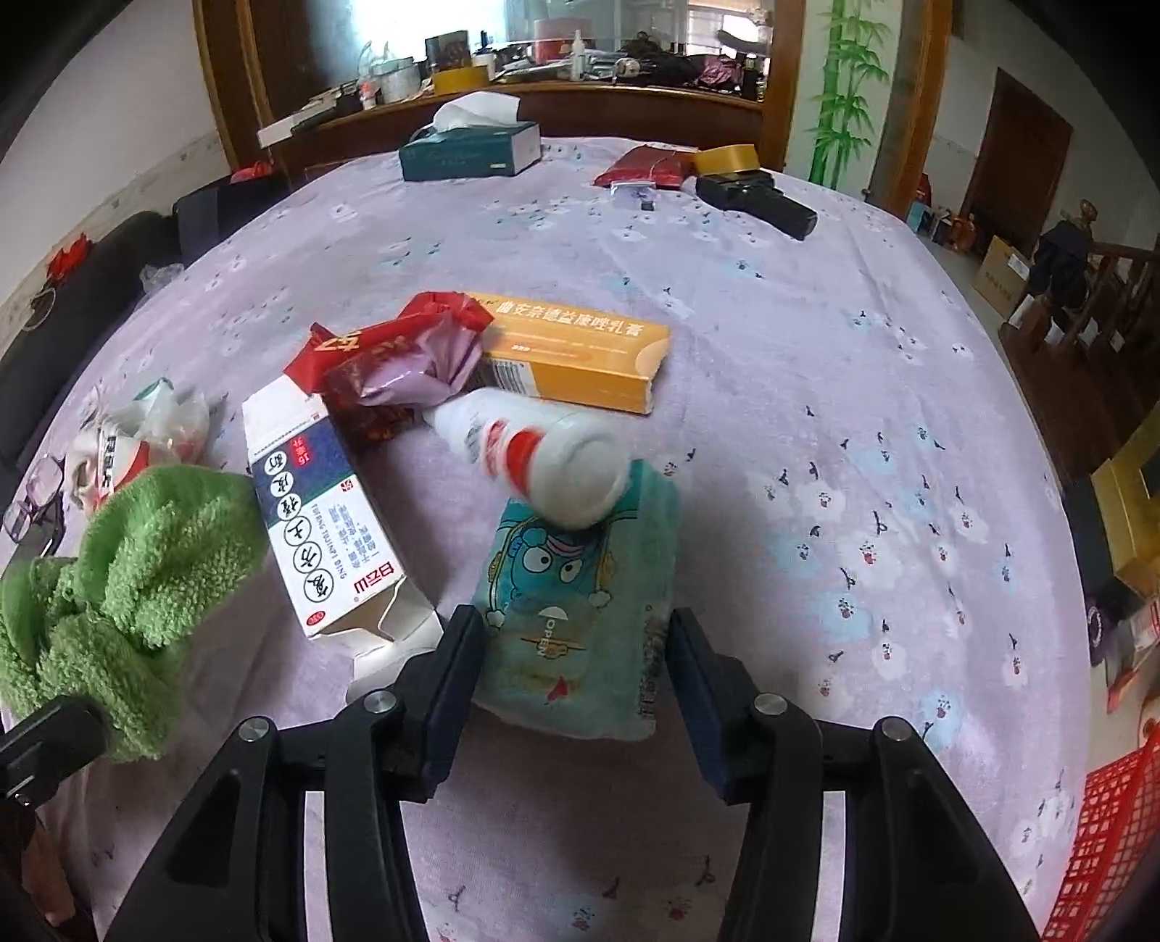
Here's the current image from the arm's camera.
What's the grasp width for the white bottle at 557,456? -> around 2.6 cm
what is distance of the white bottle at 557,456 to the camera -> around 11.1 cm
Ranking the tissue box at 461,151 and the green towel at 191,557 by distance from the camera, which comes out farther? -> the tissue box
